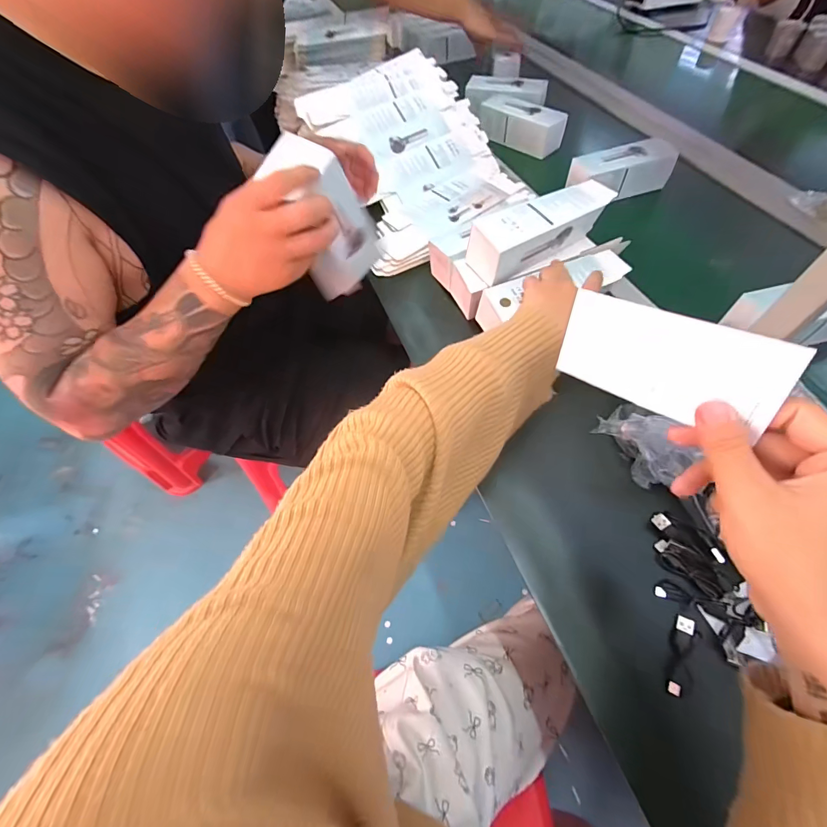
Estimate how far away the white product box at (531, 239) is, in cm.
50.4
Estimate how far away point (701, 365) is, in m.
0.23
